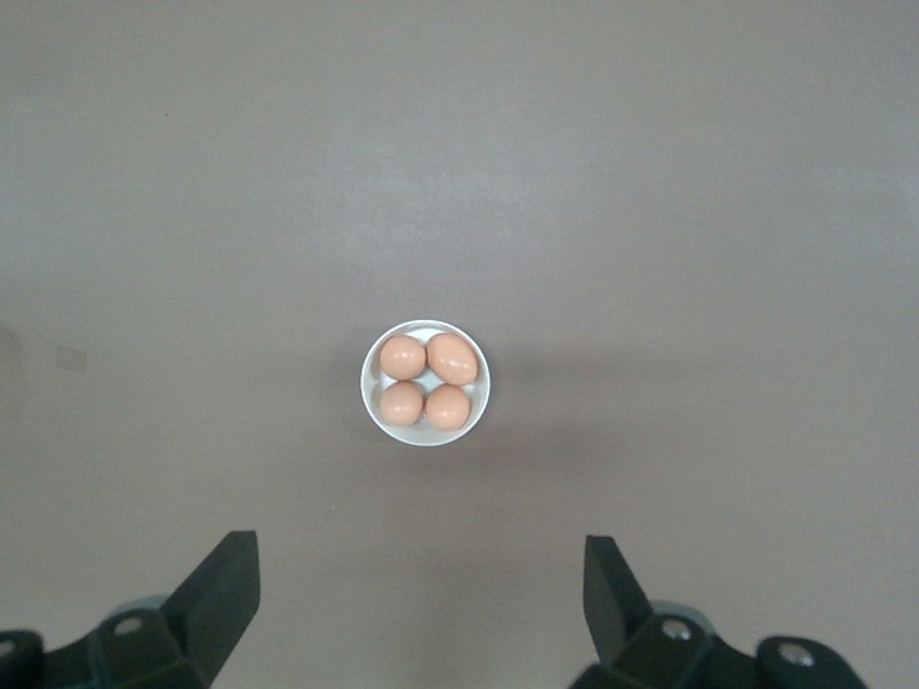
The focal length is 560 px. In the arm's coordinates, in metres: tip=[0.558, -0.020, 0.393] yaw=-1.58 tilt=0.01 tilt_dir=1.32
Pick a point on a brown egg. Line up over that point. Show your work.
Brown egg: at (451, 359)
Spot straight below the gripper: (450, 368)
Offset right in the picture ≈ 0.001 m
Offset up in the picture ≈ 0.008 m
Picture right, in the arm's axes = (cos(yaw), sin(yaw)) = (cos(-1.58), sin(-1.58)) = (-0.009, -1.000)
Picture up, in the arm's axes = (-sin(yaw), cos(yaw)) = (1.000, -0.009)
Move = offset right × picture right + offset up × picture up = 0.001 × (-0.009, -1.000) + 0.008 × (1.000, -0.009) = (0.008, -0.001) m
Goal = tip + move = (0.558, -0.020) + (0.008, -0.001) = (0.566, -0.021) m
Length of the move = √(0.008² + (-0.001)²) = 0.008 m
Lined up before moving (within 0.02 m)? 0.008 < 0.02, so yes
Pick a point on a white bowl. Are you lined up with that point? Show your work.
White bowl: at (420, 434)
Spot straight below the gripper: (450, 368)
Offset right in the picture ≈ -0.029 m
Offset up in the picture ≈ -0.062 m
Picture right, in the arm's axes = (cos(yaw), sin(yaw)) = (cos(-1.58), sin(-1.58)) = (-0.009, -1.000)
Picture up, in the arm's axes = (-sin(yaw), cos(yaw)) = (1.000, -0.009)
Move = offset right × picture right + offset up × picture up = -0.029 × (-0.009, -1.000) + (-0.062) × (1.000, -0.009) = (-0.062, 0.030) m
Goal = tip + move = (0.558, -0.020) + (-0.062, 0.030) = (0.496, 0.010) m
Length of the move = √((-0.062)² + 0.030²) = 0.069 m
Lined up (within 0.02 m)? 0.069 ≥ 0.02, so no
